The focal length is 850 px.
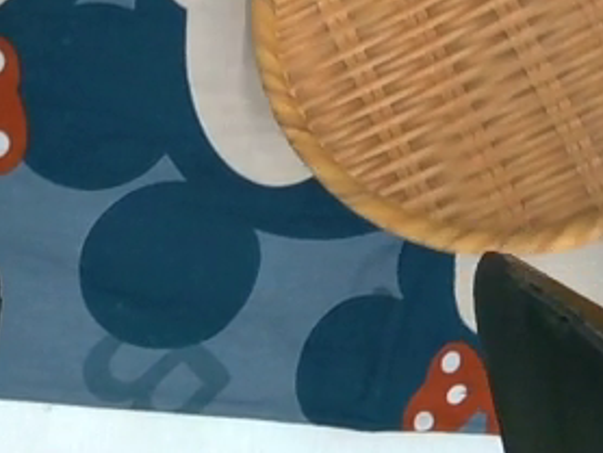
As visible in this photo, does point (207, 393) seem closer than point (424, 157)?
No

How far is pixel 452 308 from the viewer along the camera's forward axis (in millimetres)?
387

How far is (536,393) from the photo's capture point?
4.85 inches

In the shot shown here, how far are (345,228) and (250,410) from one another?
89 mm

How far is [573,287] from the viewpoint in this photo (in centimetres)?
40.5

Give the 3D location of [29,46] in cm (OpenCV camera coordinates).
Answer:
(-9.9, -6.5, 29.7)

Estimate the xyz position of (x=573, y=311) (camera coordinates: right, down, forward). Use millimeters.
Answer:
(36, 11, 116)

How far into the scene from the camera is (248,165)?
1.105ft

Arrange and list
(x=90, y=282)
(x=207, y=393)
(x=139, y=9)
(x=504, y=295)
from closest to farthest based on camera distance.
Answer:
(x=504, y=295)
(x=139, y=9)
(x=90, y=282)
(x=207, y=393)

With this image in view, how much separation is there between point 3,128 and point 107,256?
0.210ft

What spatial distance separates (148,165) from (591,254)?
211 millimetres

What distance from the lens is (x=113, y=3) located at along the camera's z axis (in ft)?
0.99

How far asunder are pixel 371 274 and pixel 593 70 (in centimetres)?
12.2

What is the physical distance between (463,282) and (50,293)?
0.588 feet

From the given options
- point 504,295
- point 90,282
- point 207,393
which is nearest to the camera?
point 504,295

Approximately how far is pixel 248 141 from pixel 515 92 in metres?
0.10

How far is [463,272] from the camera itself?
15.15 inches

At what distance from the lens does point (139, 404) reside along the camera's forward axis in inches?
13.86

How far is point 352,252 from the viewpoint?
363 mm

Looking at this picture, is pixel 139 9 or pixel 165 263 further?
pixel 165 263

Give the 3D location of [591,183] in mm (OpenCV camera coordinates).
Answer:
(102, -16, 309)

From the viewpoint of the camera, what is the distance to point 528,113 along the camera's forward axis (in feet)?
1.02

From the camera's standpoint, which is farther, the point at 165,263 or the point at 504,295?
the point at 165,263
